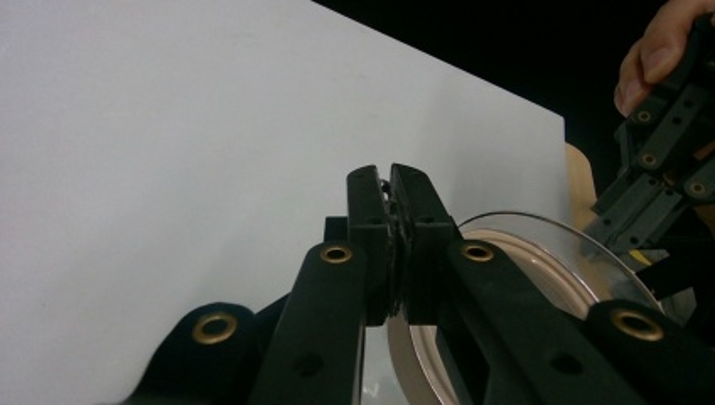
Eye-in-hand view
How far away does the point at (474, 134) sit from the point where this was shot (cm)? 34.5 cm
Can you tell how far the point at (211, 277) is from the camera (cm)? 19.2 cm
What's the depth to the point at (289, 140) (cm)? 27.1 cm
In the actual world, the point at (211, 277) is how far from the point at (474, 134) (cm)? 26.4 cm
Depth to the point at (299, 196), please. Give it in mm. 244 mm
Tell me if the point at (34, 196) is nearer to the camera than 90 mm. no
